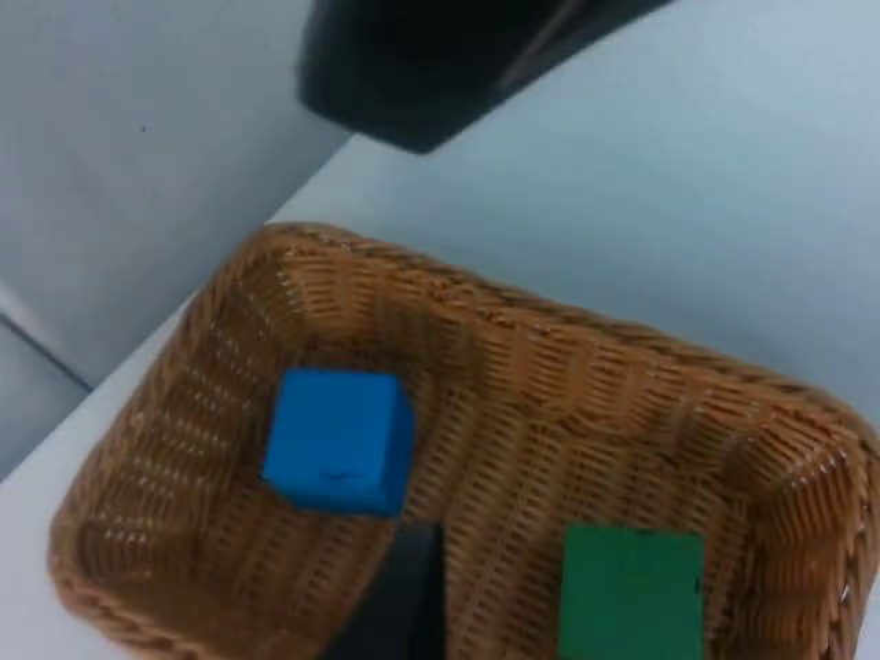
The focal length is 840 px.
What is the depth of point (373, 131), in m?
0.120
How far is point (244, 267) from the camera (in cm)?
38.7
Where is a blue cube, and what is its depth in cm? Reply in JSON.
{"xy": [340, 440], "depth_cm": 34.6}
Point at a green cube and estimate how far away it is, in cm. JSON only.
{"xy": [631, 596], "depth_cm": 30.6}
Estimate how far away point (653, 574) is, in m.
0.309
